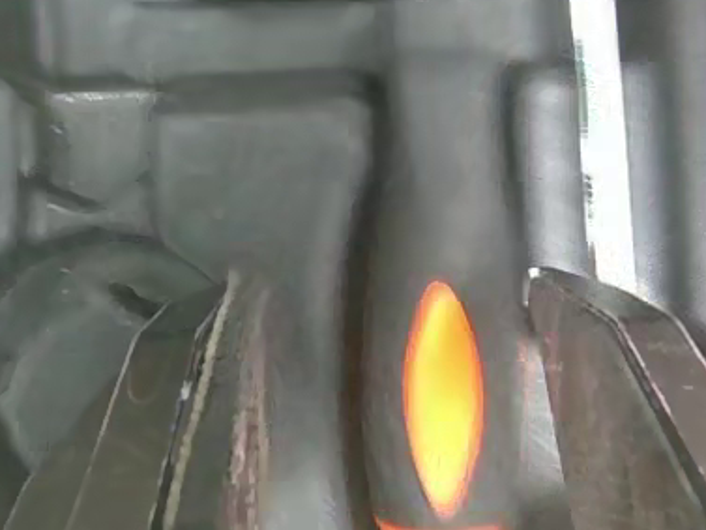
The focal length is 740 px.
[INFO] proximity winner point (160, 500) vs point (485, 435): Point (160, 500).
[INFO] 3D distance between point (160, 500) and point (332, 152): 7.1 cm.
[INFO] est. distance point (242, 173) to point (225, 276): 1.7 cm.
